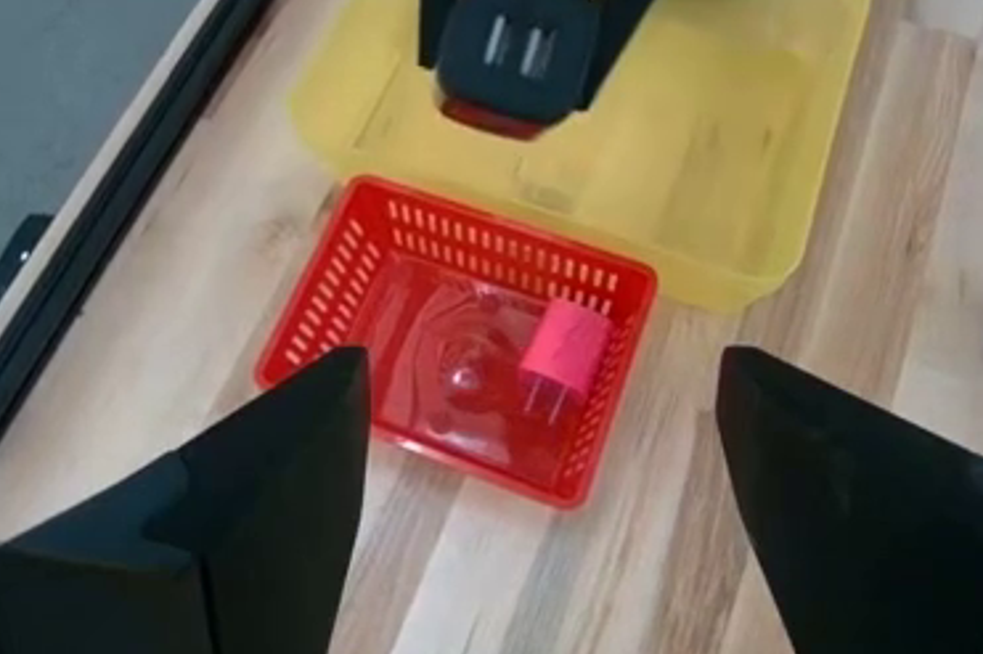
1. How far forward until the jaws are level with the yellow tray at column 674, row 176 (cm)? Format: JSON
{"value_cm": 35.5}
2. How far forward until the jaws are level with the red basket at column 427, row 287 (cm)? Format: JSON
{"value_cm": 31.3}
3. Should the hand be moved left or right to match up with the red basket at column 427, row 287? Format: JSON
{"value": "left"}
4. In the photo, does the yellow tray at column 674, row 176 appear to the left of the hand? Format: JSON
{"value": false}
